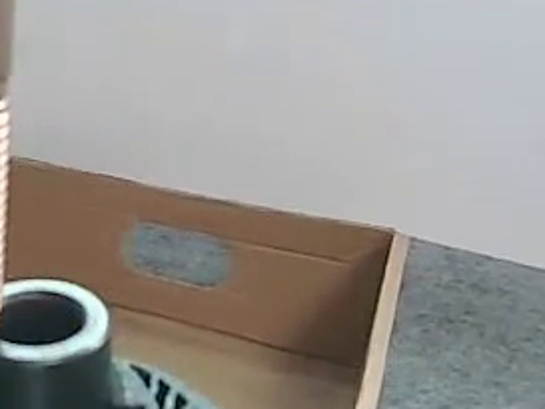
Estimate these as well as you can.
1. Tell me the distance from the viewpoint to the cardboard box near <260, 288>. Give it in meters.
0.39 m
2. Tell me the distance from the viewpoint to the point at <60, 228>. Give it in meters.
0.41 m
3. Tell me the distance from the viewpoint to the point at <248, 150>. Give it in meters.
0.51 m
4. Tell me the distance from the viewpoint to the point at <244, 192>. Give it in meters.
0.52 m
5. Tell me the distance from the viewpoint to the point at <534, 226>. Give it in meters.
0.48 m
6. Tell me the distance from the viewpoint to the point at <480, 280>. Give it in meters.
0.49 m
